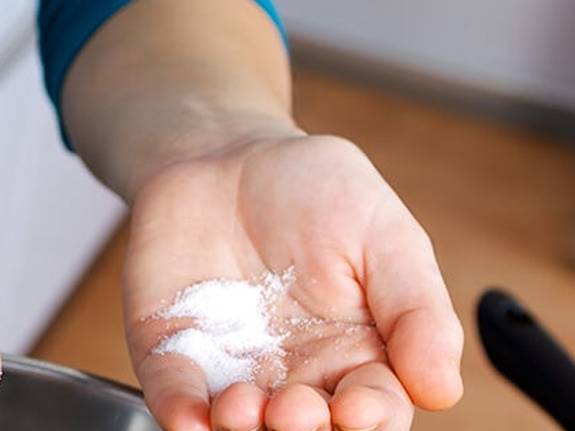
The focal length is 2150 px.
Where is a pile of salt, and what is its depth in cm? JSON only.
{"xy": [229, 329], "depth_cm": 59.0}
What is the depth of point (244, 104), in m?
0.639
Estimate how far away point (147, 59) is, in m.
0.657
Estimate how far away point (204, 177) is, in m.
0.614
